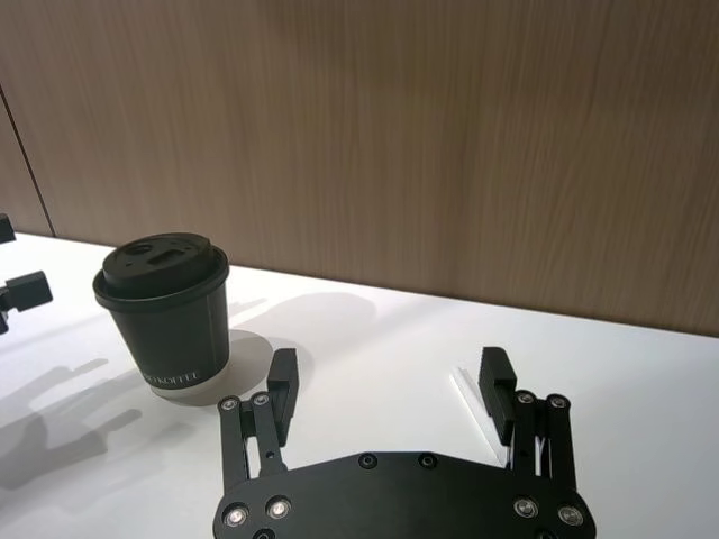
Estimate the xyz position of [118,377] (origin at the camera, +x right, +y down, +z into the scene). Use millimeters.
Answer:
(-192, 86, 346)

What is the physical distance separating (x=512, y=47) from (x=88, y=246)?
55.0 cm

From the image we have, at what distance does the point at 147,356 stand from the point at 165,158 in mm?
267

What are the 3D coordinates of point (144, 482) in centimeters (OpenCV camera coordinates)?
(-13.2, 12.9, 26.5)

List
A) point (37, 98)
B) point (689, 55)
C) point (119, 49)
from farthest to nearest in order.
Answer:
1. point (37, 98)
2. point (119, 49)
3. point (689, 55)

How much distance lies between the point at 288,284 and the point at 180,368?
18.6 cm

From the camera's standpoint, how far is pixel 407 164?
0.397m

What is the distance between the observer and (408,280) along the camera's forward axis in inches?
17.93

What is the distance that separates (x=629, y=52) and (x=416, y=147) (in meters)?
0.168

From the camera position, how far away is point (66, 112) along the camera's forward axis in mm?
498

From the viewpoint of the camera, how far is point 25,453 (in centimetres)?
28.6

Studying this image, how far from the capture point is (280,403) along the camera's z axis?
0.502 ft

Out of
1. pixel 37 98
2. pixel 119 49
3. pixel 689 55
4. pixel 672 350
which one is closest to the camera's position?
pixel 689 55

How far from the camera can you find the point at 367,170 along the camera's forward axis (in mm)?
412

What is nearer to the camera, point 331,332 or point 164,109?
point 331,332

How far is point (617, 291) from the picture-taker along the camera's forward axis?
1.276 ft

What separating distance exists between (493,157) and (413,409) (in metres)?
0.214

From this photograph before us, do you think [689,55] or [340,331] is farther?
[340,331]

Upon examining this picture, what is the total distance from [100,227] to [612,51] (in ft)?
1.931

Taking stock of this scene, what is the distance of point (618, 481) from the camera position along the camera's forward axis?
0.878ft

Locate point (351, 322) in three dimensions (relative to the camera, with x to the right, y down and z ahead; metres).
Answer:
(-0.010, 0.050, 0.412)

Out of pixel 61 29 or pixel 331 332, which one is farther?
pixel 61 29

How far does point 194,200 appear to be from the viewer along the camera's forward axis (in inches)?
19.61
